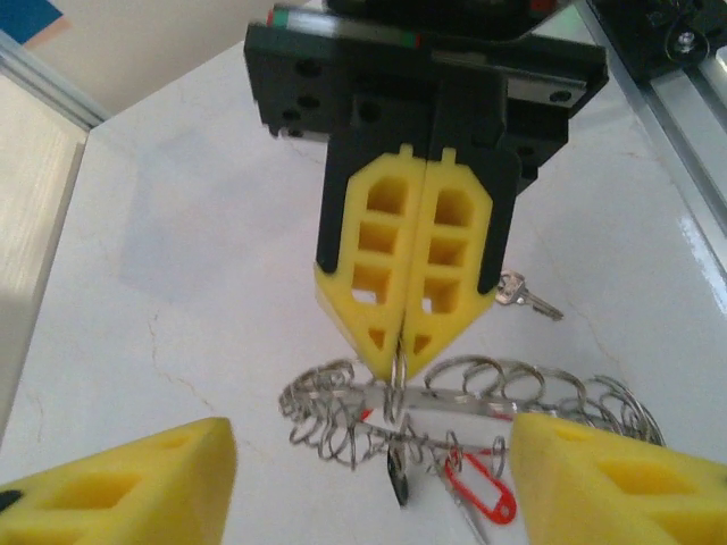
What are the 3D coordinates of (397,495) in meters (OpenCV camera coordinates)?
(0.021, 0.146, 0.289)

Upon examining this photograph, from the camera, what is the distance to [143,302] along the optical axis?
494 millimetres

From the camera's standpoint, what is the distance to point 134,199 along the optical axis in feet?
1.938

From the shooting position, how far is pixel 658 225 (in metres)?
0.288

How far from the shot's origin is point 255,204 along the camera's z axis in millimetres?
476

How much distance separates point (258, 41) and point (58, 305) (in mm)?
594

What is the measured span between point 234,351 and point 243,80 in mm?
377

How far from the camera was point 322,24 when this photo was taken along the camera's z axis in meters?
0.118

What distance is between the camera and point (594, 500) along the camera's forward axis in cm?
6.1

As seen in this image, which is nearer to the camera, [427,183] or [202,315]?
[427,183]

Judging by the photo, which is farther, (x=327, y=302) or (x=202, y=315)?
(x=202, y=315)

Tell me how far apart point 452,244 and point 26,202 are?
74.9cm

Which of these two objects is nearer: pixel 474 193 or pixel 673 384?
pixel 474 193

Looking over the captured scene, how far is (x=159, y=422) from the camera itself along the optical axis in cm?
41.0

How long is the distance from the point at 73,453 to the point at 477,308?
490 mm

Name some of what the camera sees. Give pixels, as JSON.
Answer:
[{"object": "keyring", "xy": [489, 400]}]

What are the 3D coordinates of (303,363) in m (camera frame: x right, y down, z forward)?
(-0.049, 0.075, 0.366)

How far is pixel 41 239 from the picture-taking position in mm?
653
